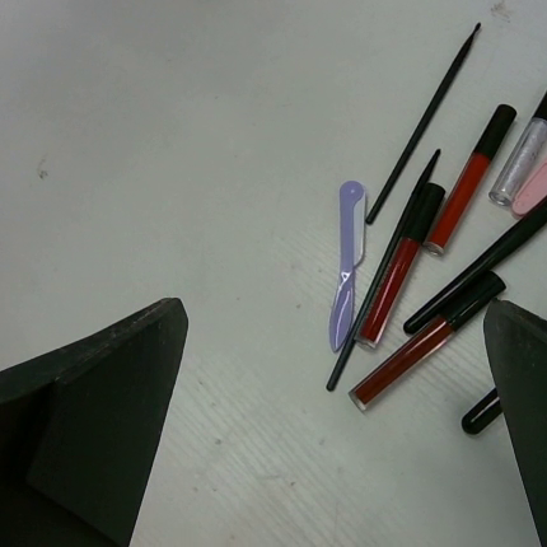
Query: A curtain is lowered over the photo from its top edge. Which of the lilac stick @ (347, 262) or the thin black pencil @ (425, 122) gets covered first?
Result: the thin black pencil
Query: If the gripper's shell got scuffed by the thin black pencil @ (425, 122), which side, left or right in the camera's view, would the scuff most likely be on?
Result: right
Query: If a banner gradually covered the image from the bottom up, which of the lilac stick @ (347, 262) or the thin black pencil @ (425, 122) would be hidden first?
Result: the lilac stick
